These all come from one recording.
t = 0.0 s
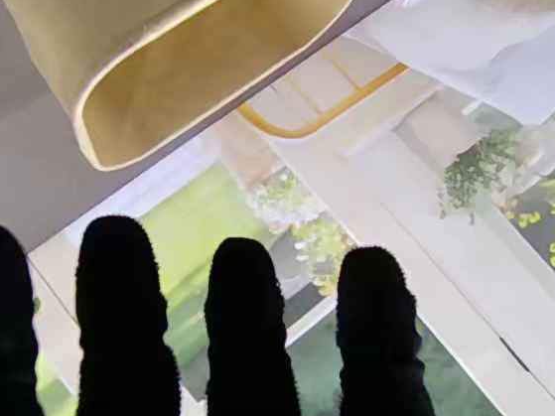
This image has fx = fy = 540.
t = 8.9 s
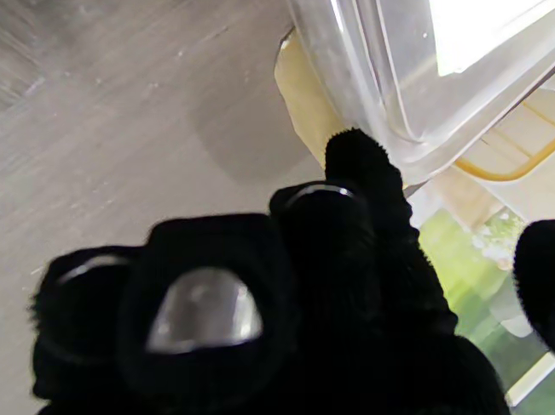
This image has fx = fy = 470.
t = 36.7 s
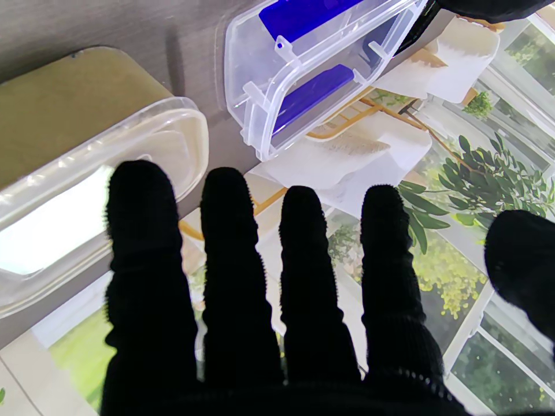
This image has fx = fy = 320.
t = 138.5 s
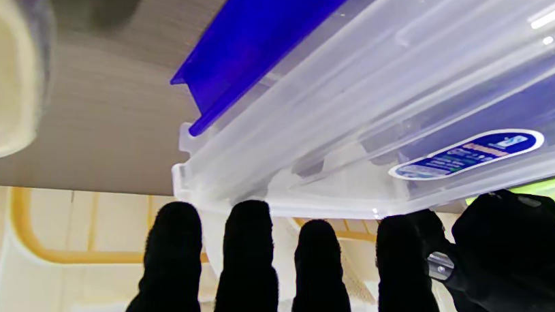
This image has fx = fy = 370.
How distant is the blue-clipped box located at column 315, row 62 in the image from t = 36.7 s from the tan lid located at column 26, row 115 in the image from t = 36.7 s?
6.7 in
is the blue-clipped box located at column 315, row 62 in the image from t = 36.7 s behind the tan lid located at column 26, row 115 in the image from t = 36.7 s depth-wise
yes
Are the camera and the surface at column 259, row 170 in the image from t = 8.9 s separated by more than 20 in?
no
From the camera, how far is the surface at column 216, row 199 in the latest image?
4.8 in
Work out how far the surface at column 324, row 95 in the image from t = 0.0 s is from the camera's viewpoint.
23.6 in
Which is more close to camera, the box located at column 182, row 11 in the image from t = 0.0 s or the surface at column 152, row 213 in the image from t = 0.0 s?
the box located at column 182, row 11 in the image from t = 0.0 s
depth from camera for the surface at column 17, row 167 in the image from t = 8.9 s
6.6 in
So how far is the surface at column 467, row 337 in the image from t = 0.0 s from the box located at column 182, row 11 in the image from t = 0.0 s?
17.3 in
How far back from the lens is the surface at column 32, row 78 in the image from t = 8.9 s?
5.7 in
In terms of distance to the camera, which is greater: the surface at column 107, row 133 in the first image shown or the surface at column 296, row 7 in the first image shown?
the surface at column 296, row 7 in the first image shown
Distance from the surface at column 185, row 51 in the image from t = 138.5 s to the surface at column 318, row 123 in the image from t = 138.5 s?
4.3 in
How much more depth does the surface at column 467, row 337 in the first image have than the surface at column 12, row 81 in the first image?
10.6 in
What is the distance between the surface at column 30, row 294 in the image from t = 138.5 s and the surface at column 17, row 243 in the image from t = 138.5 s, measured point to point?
1.7 in
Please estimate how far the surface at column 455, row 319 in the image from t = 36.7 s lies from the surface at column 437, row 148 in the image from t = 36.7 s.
14.0 in
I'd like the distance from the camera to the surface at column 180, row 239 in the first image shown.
20.5 in
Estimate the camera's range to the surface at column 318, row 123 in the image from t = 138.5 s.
3.4 in
